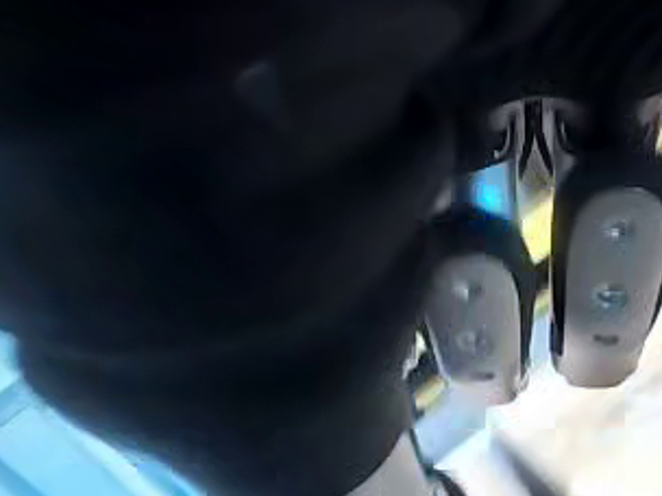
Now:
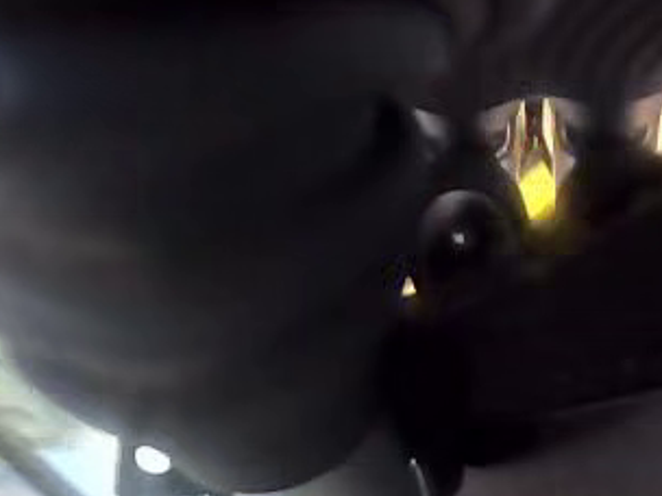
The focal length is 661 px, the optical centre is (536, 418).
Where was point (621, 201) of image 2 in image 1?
moved
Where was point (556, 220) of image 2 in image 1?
moved
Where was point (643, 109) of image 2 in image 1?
moved
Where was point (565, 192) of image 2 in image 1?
moved
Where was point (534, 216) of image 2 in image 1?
moved
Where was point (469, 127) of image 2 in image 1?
on the gripper
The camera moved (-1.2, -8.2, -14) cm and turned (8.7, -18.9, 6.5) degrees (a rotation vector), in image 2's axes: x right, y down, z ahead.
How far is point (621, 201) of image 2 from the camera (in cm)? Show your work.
In image 1: it moved, so can't triangulate
Estimated depth ≈ 7.2 cm
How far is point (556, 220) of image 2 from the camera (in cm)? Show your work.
In image 1: it moved, so can't triangulate
Estimated depth ≈ 7.3 cm
